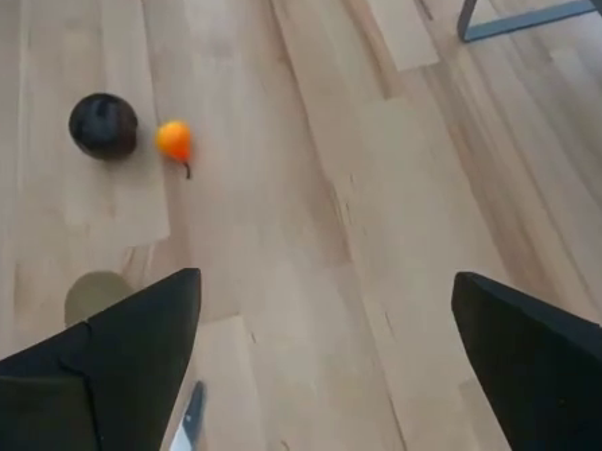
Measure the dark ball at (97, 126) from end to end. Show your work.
Actual size ≈ 5.4 cm
Edge pixels: (69, 126), (136, 126)
Size in the image = 136 - 69 = 67 px
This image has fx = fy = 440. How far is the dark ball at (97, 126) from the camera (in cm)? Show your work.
Depth = focal length × actual size / size in the image = 440 × 5.4 / 67 = 35.5 cm
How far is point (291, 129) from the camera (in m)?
0.396
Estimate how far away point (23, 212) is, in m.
0.392
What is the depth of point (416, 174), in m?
0.367
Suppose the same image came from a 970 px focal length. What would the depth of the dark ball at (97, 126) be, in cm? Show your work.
Depth = focal length × actual size / size in the image = 970 × 5.4 / 67 = 78.2 cm
